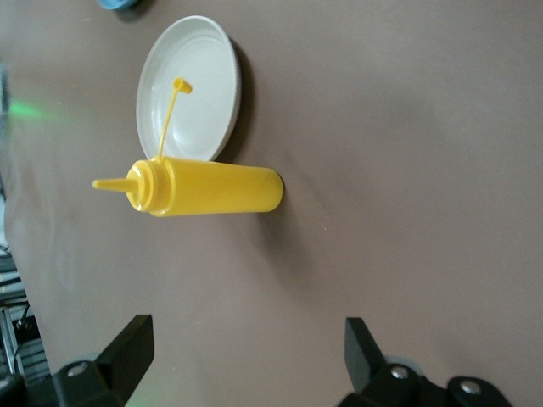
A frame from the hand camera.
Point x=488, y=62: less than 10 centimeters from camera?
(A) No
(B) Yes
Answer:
A
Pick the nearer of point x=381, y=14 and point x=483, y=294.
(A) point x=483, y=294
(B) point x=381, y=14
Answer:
A
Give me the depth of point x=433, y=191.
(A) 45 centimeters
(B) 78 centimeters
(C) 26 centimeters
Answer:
C
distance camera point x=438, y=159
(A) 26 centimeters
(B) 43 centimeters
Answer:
A
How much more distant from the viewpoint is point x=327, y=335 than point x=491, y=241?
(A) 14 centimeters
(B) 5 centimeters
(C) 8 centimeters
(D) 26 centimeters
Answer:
C
